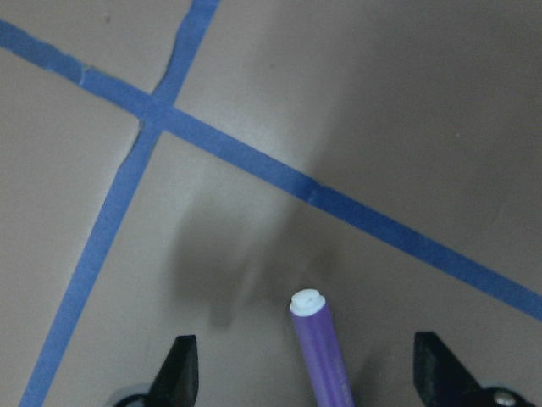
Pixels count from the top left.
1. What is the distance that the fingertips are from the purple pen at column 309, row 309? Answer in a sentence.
From the end effector fingertips to the purple pen at column 309, row 309 it is 0.015 meters.
